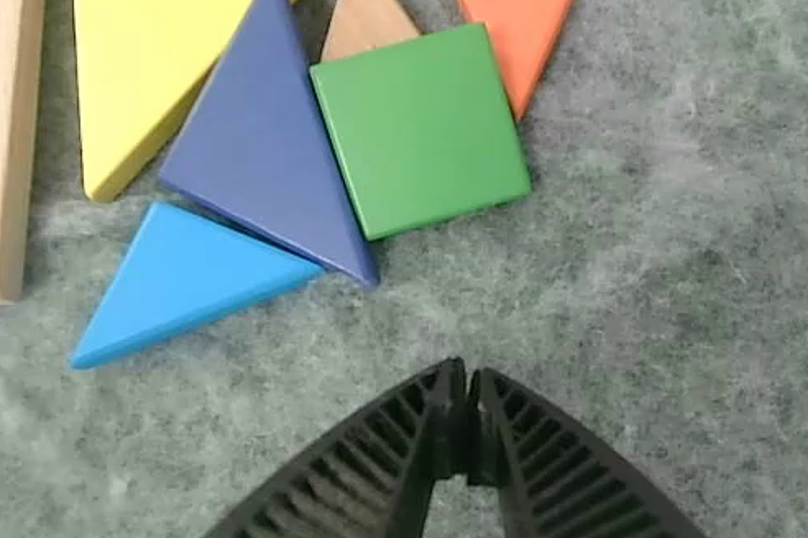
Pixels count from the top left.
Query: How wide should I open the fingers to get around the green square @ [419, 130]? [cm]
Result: Approximately 3.5 cm.
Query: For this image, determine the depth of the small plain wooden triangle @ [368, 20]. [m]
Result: Approximately 0.155 m.
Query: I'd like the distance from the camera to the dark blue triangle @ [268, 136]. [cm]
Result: Approximately 14.6 cm.
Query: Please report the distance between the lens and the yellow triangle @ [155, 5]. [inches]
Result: Approximately 6.0 in.
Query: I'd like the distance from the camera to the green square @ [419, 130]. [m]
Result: Approximately 0.147 m.
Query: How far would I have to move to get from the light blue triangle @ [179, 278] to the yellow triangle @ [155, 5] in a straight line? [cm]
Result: Approximately 5.8 cm.
